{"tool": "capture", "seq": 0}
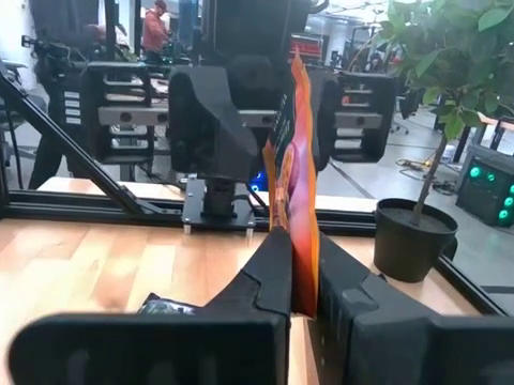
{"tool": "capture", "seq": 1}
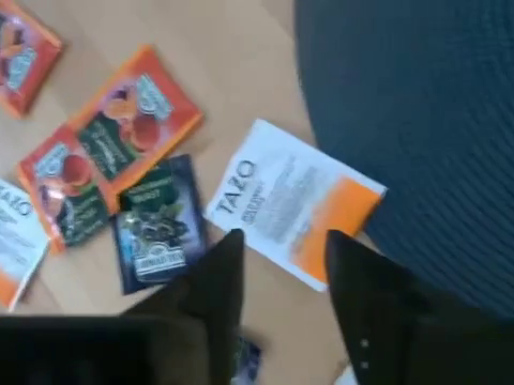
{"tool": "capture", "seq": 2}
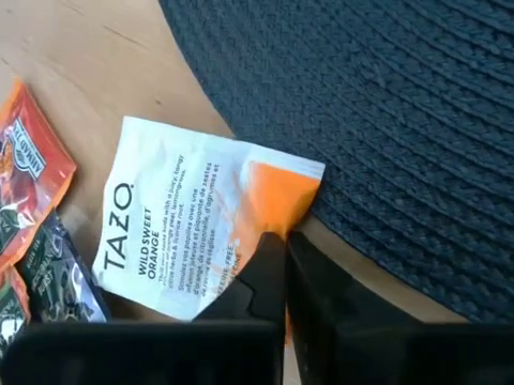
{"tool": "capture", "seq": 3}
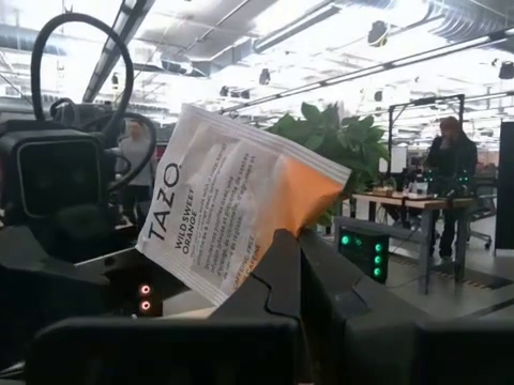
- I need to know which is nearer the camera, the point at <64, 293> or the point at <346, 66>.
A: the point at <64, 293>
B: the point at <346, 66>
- A
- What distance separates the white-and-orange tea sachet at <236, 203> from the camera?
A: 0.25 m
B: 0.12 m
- B
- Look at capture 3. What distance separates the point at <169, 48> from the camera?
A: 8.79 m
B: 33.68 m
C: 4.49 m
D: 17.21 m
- C
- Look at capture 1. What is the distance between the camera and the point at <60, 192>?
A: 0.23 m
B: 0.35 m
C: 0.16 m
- A
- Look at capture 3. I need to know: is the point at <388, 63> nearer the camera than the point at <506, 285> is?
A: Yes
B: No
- B
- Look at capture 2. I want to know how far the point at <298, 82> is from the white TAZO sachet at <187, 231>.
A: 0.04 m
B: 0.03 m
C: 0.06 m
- C
